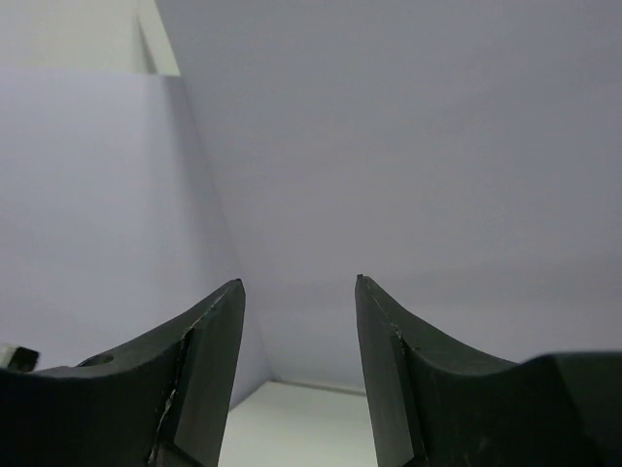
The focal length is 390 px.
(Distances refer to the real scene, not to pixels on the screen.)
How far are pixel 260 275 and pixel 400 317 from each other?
1030 millimetres

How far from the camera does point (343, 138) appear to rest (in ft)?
2.72

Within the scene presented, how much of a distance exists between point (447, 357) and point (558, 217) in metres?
0.68

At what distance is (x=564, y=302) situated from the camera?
2.170 ft

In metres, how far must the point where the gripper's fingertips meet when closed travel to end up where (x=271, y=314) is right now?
1.01

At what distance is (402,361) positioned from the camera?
7.6 centimetres

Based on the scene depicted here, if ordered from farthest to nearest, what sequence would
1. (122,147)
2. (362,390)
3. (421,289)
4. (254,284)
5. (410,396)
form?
(254,284), (362,390), (122,147), (421,289), (410,396)

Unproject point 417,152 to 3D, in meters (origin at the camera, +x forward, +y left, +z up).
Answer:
(0.742, -0.202, 0.162)

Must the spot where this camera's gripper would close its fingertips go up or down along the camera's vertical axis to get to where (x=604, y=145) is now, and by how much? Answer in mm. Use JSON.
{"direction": "up", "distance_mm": 156}

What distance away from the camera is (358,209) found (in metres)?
0.86

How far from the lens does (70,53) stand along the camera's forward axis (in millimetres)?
880

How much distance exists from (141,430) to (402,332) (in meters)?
0.06

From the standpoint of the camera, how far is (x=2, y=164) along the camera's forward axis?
28.78 inches

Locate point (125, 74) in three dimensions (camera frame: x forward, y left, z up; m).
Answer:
(0.939, 0.462, 0.399)

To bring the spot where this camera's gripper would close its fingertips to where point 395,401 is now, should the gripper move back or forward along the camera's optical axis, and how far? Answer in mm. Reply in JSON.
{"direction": "back", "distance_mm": 71}

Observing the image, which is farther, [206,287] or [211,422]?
[206,287]

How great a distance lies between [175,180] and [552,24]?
0.87 metres

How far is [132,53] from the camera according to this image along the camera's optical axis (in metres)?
1.00

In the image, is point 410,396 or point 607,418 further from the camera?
point 410,396

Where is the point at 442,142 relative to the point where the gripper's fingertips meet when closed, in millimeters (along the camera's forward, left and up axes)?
(559, -245, 193)

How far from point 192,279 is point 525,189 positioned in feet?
2.65

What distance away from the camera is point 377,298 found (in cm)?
11.7

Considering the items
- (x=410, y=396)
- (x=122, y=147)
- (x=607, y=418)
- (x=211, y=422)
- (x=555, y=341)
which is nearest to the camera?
(x=607, y=418)

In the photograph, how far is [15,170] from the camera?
0.75 m

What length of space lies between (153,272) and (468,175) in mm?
752

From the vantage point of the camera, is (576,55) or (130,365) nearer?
(130,365)

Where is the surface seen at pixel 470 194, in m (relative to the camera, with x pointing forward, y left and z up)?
(0.705, -0.291, 0.078)
